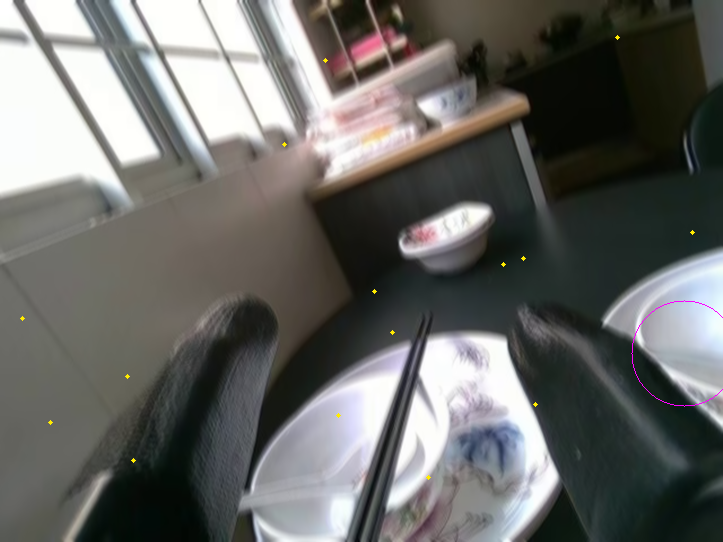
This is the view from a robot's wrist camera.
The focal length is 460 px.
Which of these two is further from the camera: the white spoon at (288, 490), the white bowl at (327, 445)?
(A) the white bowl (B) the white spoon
A
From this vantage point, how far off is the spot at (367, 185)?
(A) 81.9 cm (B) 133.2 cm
A
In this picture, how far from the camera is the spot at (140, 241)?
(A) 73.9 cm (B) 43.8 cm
B
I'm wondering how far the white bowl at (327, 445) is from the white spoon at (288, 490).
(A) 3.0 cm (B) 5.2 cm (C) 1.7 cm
B
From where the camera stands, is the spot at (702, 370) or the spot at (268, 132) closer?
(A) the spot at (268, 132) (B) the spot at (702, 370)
B
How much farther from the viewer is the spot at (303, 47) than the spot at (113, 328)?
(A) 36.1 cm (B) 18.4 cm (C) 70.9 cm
C
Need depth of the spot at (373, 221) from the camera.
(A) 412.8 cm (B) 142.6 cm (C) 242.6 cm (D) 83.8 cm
D
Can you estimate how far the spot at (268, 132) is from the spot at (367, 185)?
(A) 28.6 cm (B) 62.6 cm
A
